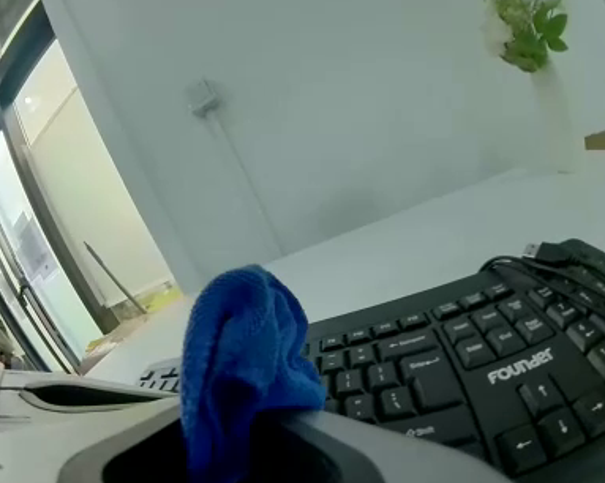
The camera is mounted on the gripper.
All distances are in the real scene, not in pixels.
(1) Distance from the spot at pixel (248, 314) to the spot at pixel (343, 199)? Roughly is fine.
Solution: roughly 63 centimeters
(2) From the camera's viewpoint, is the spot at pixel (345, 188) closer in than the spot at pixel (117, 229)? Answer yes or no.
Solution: yes
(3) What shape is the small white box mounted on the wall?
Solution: roughly square
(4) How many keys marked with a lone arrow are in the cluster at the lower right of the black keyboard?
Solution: four
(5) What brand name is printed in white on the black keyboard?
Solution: Founder
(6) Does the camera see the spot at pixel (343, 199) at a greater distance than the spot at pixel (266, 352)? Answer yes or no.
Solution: yes
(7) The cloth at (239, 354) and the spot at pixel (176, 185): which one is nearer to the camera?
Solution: the cloth at (239, 354)
